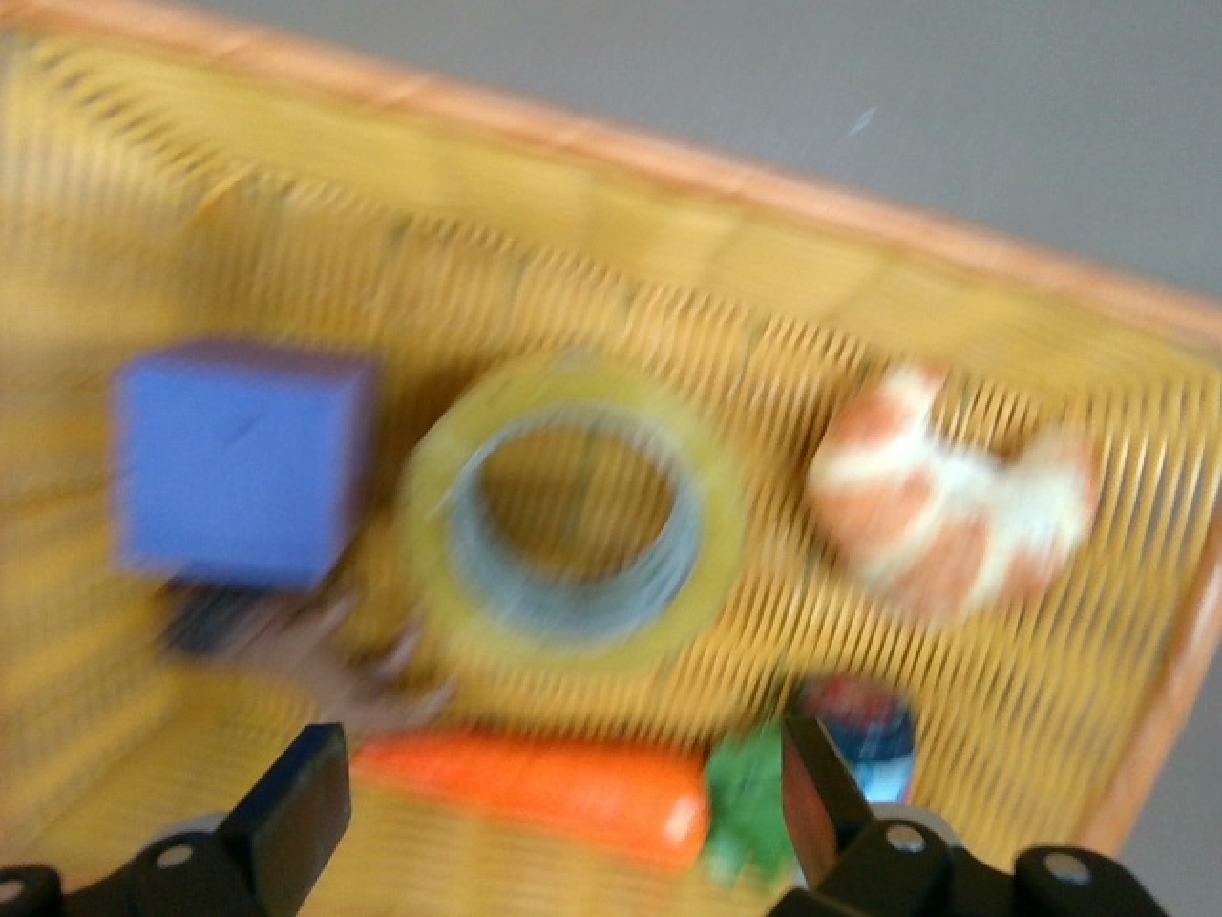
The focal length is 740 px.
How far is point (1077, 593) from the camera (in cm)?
26.7
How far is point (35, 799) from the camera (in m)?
0.25
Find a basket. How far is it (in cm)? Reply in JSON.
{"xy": [210, 176], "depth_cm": 24.0}
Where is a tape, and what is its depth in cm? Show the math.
Pixel: (493, 606)
Edges: (402, 538), (741, 492)
Span in pixels = √((741 - 402)² + (538 - 492)²) = 342 px
Physical span ≈ 11.0 cm
Depth = focal length × physical span / span in pixels = 740 × 11.0 / 342 = 23.8 cm
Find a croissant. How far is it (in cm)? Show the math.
Pixel: (948, 530)
Edges: (819, 448), (1067, 559)
Span in pixels = √((1067 - 819)² + (559 - 448)²) = 272 px
Physical span ≈ 9.2 cm
Depth = focal length × physical span / span in pixels = 740 × 9.2 / 272 = 25.0 cm
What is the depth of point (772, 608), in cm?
29.8
